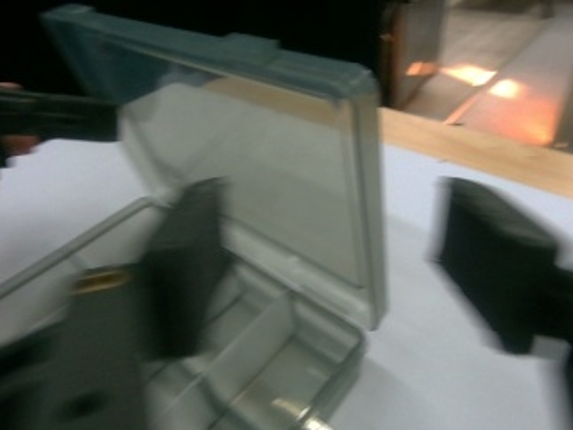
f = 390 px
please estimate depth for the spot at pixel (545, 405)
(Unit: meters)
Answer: about 0.187 m
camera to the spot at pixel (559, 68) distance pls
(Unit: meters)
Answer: about 1.929 m
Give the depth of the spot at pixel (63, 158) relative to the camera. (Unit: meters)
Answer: about 0.439 m
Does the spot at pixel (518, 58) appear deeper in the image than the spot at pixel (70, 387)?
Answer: yep
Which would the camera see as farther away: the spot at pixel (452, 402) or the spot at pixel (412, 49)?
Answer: the spot at pixel (412, 49)
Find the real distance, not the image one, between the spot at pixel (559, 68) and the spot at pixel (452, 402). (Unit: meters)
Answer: about 2.343 m
